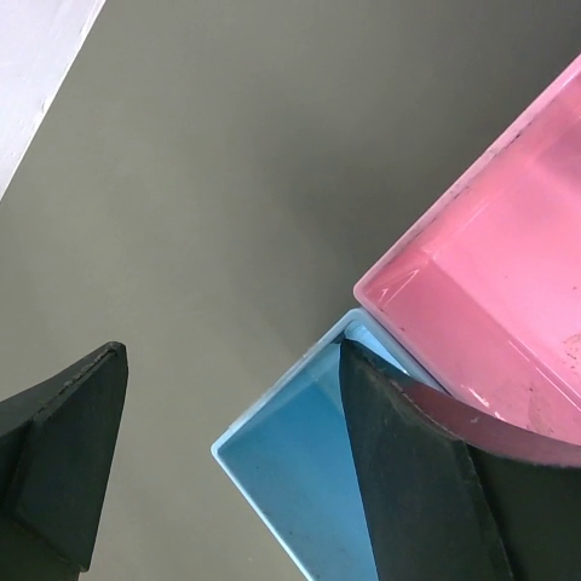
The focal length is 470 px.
From the tips of the fingers, how far forward along the approach axis is the pink bin at (492, 289) in cm?
=> 2.5
distance from fingertips to the light blue bin at (287, 456) in cm?
=> 4.3
how much to nudge the hand left or right for the pink bin at (492, 289)
Measure in cm. Use signs: + is left.
=> -9.0
